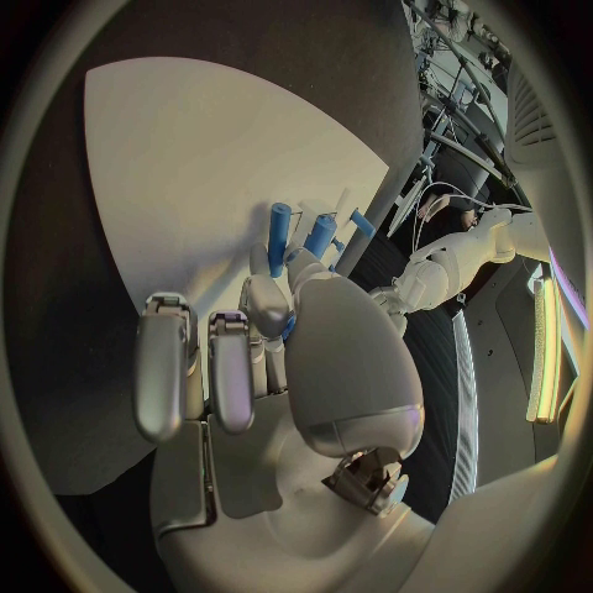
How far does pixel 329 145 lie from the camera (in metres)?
0.121

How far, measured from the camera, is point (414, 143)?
0.966 ft

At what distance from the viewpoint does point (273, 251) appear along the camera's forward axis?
12.6 centimetres

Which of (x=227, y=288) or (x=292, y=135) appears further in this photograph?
(x=227, y=288)

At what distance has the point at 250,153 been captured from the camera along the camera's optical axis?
8.2 cm

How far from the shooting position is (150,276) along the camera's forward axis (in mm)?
76

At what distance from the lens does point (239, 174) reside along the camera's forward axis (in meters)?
0.086

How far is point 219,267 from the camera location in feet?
0.393

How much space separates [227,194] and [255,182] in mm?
20

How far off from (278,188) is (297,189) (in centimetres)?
2.2

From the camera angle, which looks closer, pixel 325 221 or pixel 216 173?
pixel 216 173

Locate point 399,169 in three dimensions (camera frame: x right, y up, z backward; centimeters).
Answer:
(28.5, 26.7, -33.8)

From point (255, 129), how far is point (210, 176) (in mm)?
33

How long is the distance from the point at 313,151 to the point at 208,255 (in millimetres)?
103

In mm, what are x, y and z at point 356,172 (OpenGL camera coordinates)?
(83, 128, -184)

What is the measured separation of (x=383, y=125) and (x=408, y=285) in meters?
0.272

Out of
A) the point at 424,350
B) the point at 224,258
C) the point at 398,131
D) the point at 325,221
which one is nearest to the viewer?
the point at 224,258

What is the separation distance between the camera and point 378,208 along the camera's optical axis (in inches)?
15.78

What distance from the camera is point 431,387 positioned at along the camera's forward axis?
1.202 m

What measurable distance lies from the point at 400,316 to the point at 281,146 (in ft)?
1.271

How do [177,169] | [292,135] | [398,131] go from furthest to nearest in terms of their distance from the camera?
[398,131] > [292,135] > [177,169]

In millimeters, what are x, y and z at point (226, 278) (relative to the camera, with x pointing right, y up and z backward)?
(-56, 12, -135)
